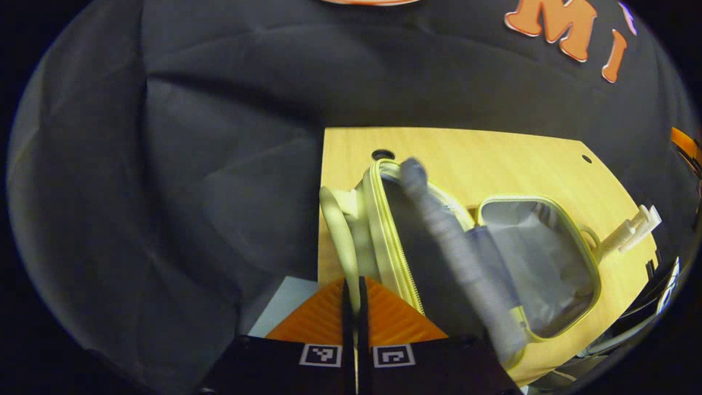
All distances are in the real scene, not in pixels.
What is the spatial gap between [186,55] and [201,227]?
19.77 inches

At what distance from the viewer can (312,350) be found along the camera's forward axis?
0.230 ft

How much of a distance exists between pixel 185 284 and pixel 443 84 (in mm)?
921

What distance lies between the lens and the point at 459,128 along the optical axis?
23.12 inches

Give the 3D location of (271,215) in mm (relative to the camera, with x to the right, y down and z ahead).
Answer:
(-238, 64, 669)

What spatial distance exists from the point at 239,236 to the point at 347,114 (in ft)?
1.666

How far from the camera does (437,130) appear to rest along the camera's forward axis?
542mm

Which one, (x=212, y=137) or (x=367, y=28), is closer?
(x=367, y=28)

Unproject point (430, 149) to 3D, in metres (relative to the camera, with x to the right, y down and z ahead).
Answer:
(0.175, -0.119, 0.483)

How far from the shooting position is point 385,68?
43.7 centimetres

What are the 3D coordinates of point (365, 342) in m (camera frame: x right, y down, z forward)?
(0.006, 0.071, 0.082)

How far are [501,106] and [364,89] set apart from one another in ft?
1.267

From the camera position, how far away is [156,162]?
40.0cm

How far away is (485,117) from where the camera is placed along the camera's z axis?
541mm

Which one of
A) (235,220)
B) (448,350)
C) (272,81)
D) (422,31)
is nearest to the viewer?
(448,350)

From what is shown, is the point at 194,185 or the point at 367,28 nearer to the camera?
the point at 367,28

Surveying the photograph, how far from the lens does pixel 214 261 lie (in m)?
0.624

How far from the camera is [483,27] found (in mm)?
304

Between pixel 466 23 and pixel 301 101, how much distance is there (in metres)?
0.434

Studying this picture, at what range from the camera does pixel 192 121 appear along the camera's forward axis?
42.0 centimetres

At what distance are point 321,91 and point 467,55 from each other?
35.4cm

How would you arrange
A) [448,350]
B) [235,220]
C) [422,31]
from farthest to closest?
[235,220]
[422,31]
[448,350]

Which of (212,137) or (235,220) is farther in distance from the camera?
(235,220)
